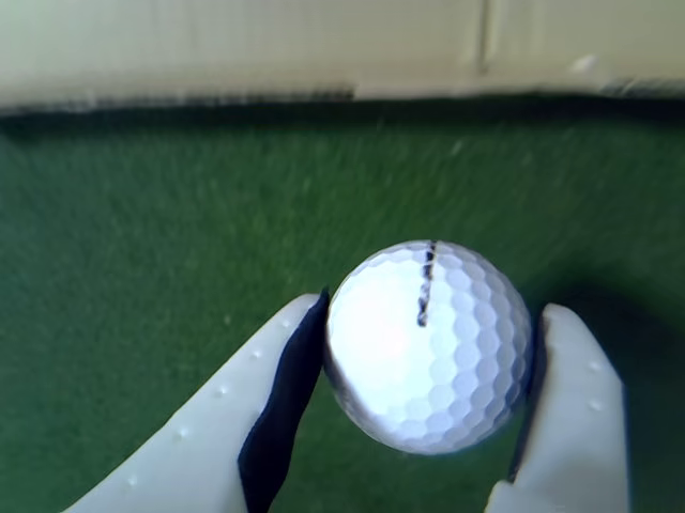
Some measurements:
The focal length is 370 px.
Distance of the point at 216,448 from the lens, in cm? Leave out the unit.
6.5

